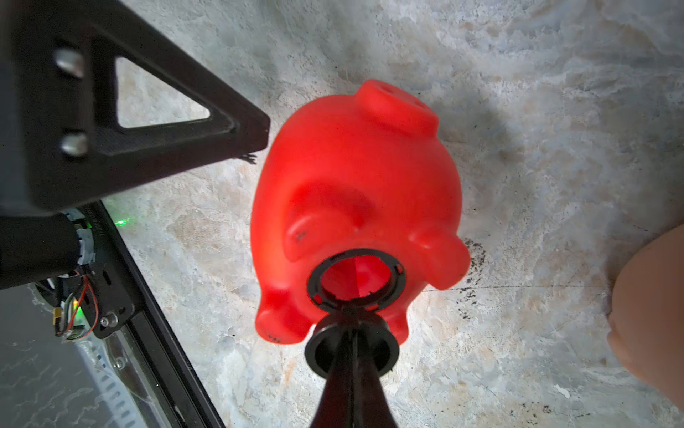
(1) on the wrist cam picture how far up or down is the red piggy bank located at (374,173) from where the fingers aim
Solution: 0.061 meters up
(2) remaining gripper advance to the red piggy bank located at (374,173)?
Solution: 0.020 meters
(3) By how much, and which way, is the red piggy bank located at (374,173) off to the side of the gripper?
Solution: 0.009 meters right
